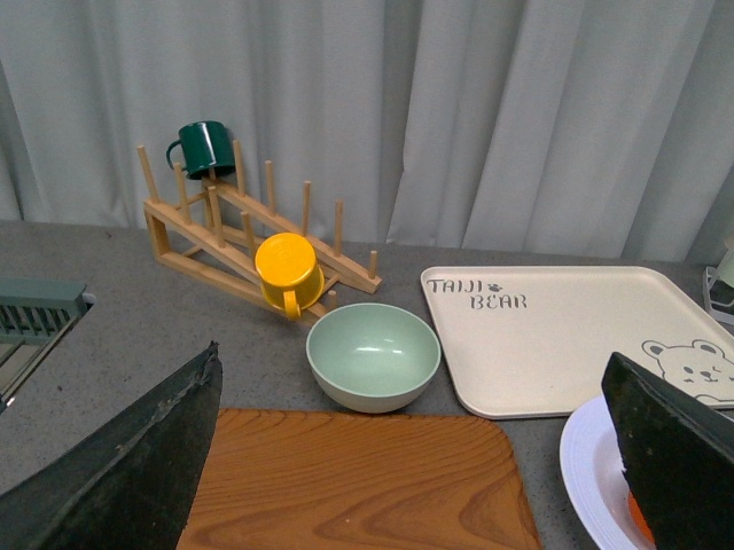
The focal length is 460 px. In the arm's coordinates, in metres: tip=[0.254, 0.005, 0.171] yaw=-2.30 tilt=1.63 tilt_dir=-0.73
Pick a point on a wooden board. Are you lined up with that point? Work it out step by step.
Wooden board: pixel (357, 482)
Spot straight below the gripper: below the image
Gap right in the image: about -0.010 m
Gap up in the image: about 0.182 m
Image right, in the arm's axes = (cos(yaw), sin(yaw)) = (cos(-2.30), sin(-2.30)) = (-0.666, -0.746)
Image up, in the arm's axes = (-sin(yaw), cos(yaw)) = (0.746, -0.666)
Move = gap right * image right + gap up * image up = -0.010 * (-0.666, -0.746) + 0.182 * (0.746, -0.666) = (0.142, -0.114) m
New position = tip + move = (0.254, 0.005) + (0.142, -0.114) = (0.396, -0.109) m
Distance to move = sqrt(0.142^2 + (-0.114)^2) = 0.182 m
Lined up (within 0.02 m)? 0.182 >= 0.02, so no
